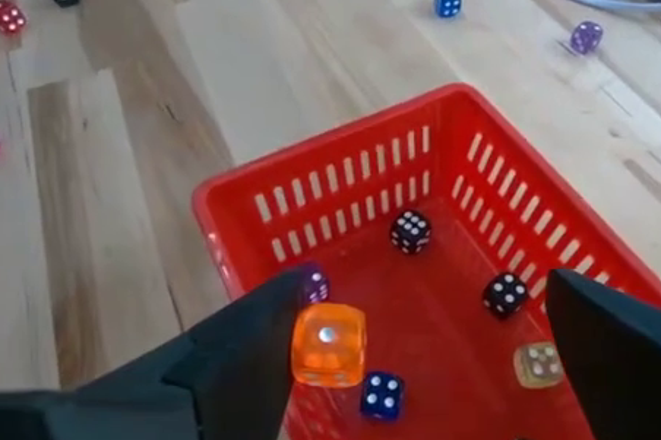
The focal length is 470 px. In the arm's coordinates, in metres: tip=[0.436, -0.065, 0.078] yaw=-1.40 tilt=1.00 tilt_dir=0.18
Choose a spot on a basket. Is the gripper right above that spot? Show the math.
Basket: pixel (382, 304)
Where the gripper would land: (420, 386)
Error right in the image ≈ -0.014 m
Error up in the image ≈ 0.032 m
Image right, in the arm's axes = (cos(yaw), sin(yaw)) = (cos(-1.40), sin(-1.40)) = (0.170, -0.985)
Image up, in the arm's axes = (-sin(yaw), cos(yaw)) = (0.985, 0.170)
Move = error right × image right + error up × image up = -0.014 × (0.170, -0.985) + 0.032 × (0.985, 0.170) = (0.029, 0.019) m
New position = tip + move = (0.436, -0.065) + (0.029, 0.019) = (0.465, -0.046) m
Length of the move = √(0.029² + 0.019²) = 0.035 m
Lined up (within 0.02 m)? 0.035 ≥ 0.02, so no
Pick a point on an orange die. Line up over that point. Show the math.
Orange die: pixel (328, 347)
Where the gripper would land: (420, 386)
Error right in the image ≈ -0.022 m
Error up in the image ≈ -0.017 m, ignoring height (the point only appears above the landing spot because of the viewpoint)
Image right, in the arm's axes = (cos(yaw), sin(yaw)) = (cos(-1.40), sin(-1.40)) = (0.170, -0.985)
Image up, in the arm's axes = (-sin(yaw), cos(yaw)) = (0.985, 0.170)
Move = error right × image right + error up × image up = -0.022 × (0.170, -0.985) + (-0.017) × (0.985, 0.170) = (-0.020, 0.019) m
New position = tip + move = (0.436, -0.065) + (-0.020, 0.019) = (0.416, -0.046) m
Length of the move = √((-0.020)² + 0.019²) = 0.028 m
Lined up before moving (within 0.02 m)? 0.028 ≥ 0.02, so no
